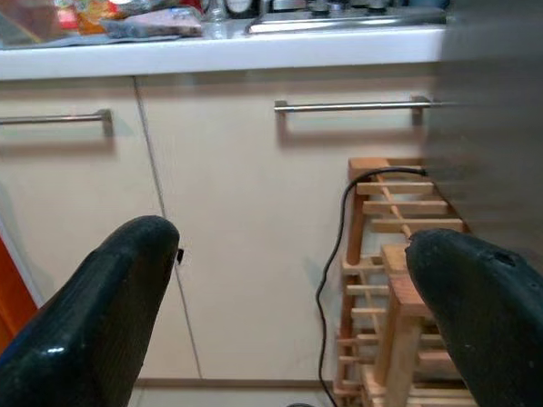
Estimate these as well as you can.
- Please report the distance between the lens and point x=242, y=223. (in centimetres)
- 60.2 cm
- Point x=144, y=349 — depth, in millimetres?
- 84 mm
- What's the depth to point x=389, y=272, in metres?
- 0.397 m
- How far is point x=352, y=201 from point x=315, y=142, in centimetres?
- 10.9 cm
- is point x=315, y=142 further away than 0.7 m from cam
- No
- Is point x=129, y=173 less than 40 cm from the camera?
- No
